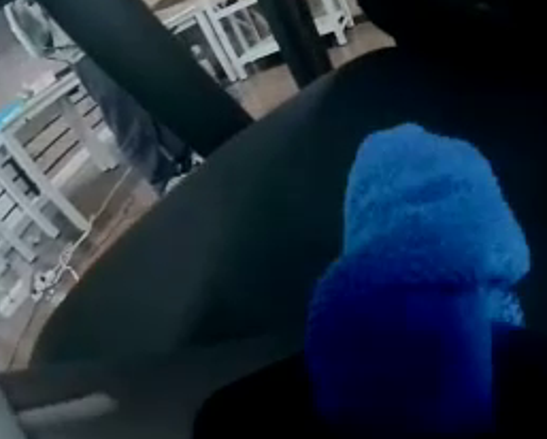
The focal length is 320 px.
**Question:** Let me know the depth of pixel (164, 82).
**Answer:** The camera is 24.6 cm from pixel (164, 82).

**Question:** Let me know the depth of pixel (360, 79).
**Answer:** The camera is 25.6 cm from pixel (360, 79).

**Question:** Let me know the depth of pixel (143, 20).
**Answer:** The camera is 22.3 cm from pixel (143, 20).

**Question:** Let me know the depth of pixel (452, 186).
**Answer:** The camera is 7.3 cm from pixel (452, 186).

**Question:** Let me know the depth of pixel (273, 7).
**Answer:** The camera is 45.8 cm from pixel (273, 7).

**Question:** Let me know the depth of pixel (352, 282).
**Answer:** The camera is 7.3 cm from pixel (352, 282).

